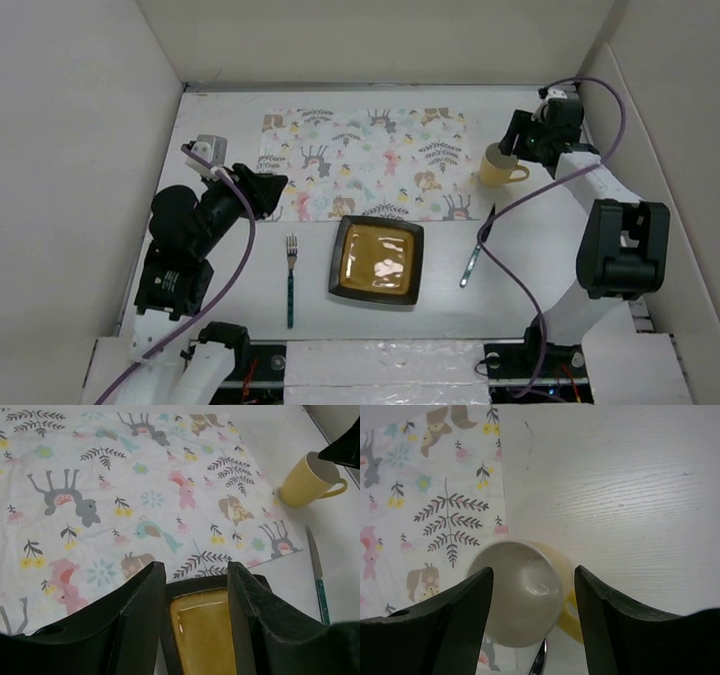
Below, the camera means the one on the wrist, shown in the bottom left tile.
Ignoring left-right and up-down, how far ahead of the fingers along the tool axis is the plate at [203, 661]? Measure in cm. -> 5.1 centimetres
